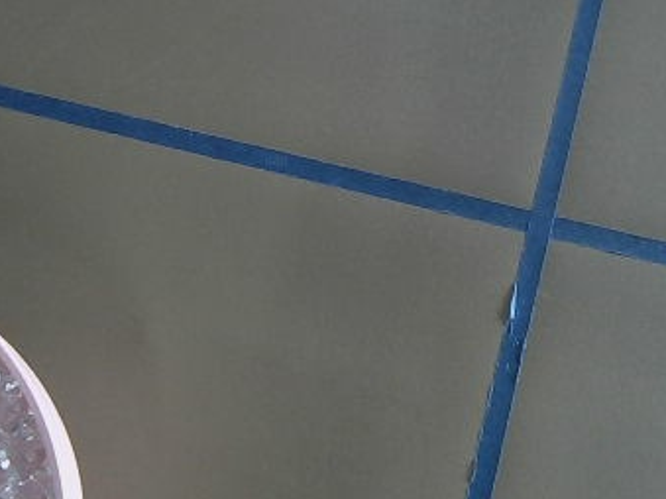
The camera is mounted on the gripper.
Tell me how far into the scene the point at (529,399) sits, measured from the camera.
Answer:
38.3 cm from the camera.
Does the point at (77,486) or the point at (264,187) sit farther from the camera?
Answer:
The point at (264,187), I'd say.
Now find how far the point at (584,162) is from the point at (264,187).
Answer:
Estimated: 14.4 cm.
Depth reading at the point at (122,158)?
Answer:
About 41.5 cm from the camera.
